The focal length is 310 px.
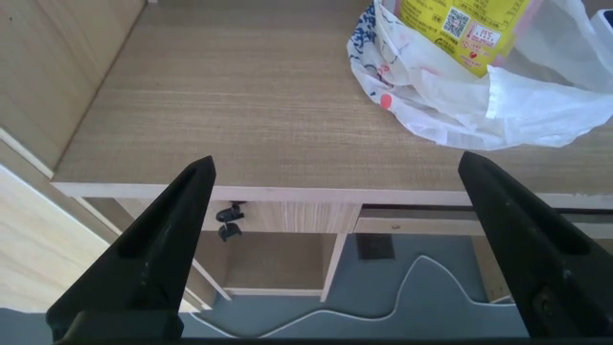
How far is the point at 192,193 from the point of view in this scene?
0.104m

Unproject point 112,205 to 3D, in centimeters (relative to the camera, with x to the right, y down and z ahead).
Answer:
(-23.6, 3.3, 37.5)

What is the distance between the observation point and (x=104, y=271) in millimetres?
73

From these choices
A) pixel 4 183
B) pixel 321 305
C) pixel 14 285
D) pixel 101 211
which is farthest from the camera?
pixel 321 305

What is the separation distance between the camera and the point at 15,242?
1.272 feet

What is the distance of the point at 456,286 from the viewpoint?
3.011 feet

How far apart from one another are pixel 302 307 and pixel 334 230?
0.548 metres

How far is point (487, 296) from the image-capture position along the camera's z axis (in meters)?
0.903

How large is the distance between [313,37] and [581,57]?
0.989ft

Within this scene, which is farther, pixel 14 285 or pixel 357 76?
pixel 14 285

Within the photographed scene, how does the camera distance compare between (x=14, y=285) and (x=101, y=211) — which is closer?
(x=101, y=211)

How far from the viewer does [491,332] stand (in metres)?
0.860

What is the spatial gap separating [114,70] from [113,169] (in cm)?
15.1

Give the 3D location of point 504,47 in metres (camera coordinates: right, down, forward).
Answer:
(0.182, -0.121, 0.284)

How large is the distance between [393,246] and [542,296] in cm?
94.3

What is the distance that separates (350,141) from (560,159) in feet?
0.711

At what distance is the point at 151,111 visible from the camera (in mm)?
334

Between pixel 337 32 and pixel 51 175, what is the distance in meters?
0.375

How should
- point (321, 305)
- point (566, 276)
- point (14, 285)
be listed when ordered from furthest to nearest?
point (321, 305) > point (14, 285) > point (566, 276)

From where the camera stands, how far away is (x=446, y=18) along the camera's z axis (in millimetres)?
302

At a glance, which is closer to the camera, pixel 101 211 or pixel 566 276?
pixel 566 276

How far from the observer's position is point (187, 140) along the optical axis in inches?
12.37

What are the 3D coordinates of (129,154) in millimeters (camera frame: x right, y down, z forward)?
(-173, -23, 303)
